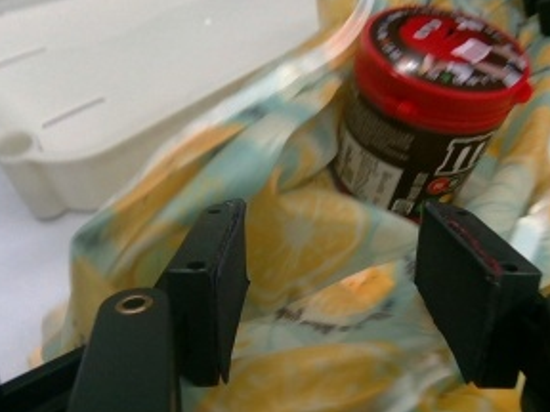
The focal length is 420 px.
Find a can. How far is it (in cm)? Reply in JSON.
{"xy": [440, 81], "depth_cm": 14.3}
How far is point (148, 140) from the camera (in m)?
0.172
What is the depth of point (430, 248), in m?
0.094
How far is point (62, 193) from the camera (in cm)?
16.9
